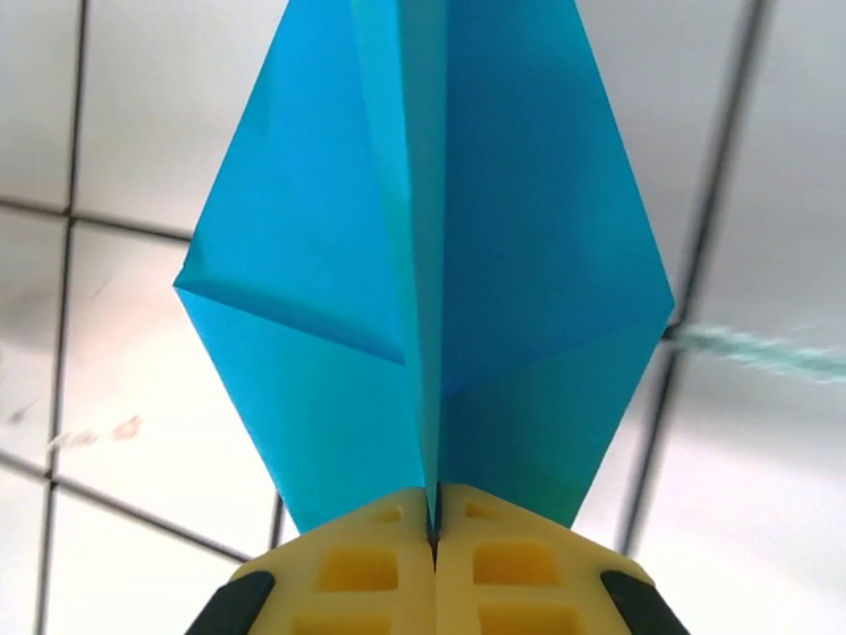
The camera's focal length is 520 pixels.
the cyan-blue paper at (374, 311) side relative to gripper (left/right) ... Left
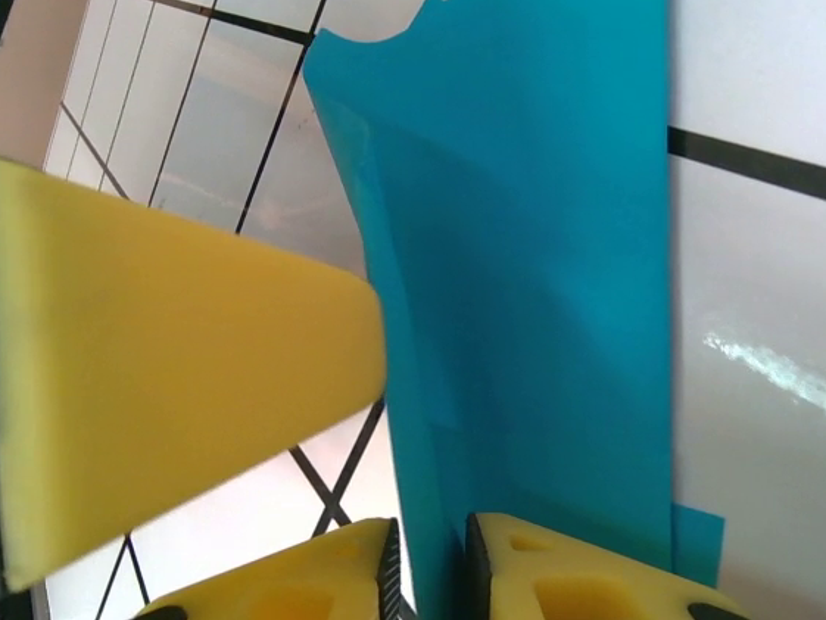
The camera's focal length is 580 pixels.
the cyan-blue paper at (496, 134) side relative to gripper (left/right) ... Right
